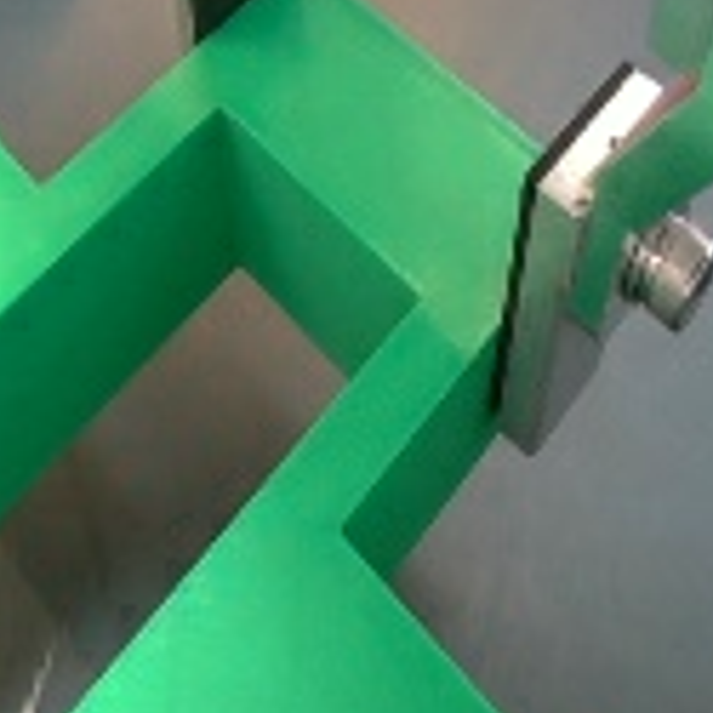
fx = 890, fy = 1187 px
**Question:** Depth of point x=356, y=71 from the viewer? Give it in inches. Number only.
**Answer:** 6.3

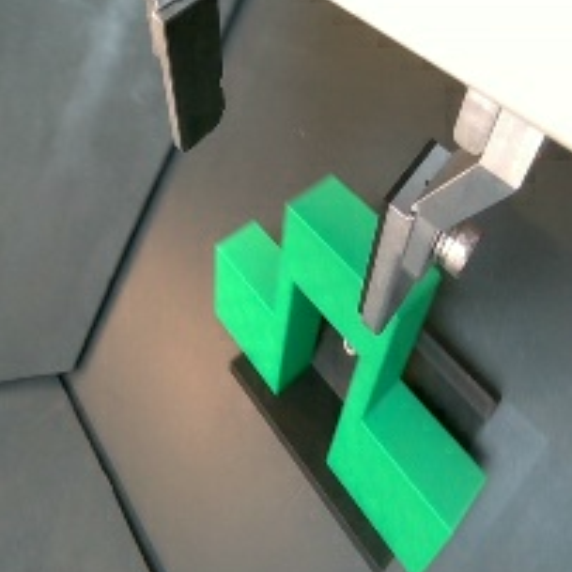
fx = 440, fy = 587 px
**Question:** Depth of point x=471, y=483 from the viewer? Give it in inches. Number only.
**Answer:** 7.8

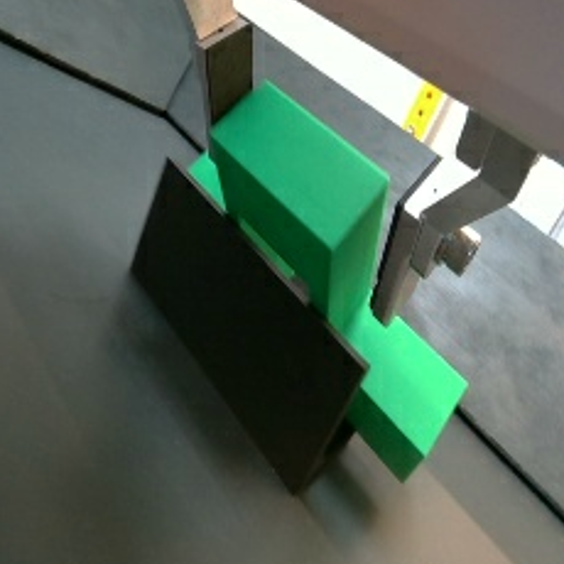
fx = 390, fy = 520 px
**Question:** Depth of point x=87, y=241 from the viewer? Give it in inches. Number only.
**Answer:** 7.6

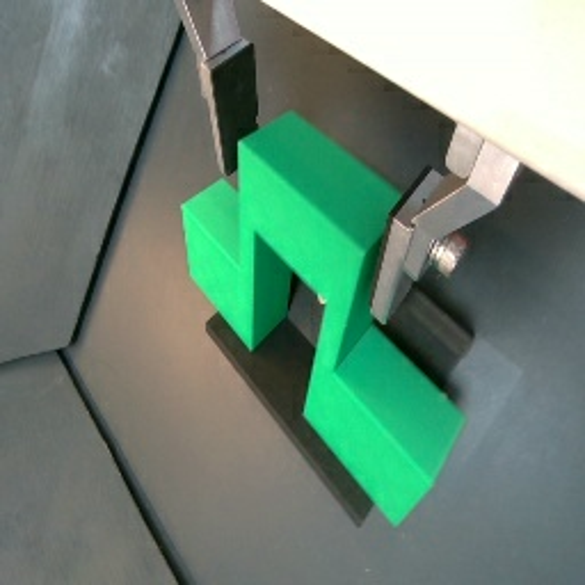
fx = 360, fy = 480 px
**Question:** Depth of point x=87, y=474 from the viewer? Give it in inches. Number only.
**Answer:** 11.8

